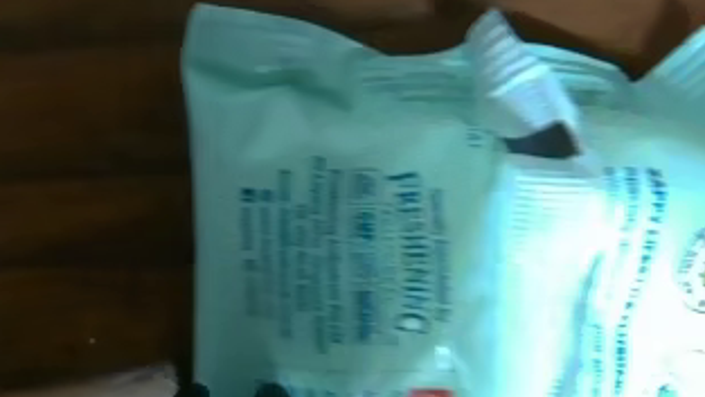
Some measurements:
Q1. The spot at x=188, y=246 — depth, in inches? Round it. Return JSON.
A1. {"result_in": 4}

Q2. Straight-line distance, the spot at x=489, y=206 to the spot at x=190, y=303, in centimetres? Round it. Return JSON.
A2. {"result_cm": 4}

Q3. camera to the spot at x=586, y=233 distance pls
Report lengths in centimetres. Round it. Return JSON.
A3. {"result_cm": 10}

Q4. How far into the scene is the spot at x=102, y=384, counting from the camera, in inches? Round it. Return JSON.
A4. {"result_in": 4}

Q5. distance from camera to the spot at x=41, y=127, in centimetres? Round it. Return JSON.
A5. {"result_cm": 9}

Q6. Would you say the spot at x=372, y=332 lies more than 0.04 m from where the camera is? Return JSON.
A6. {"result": true}

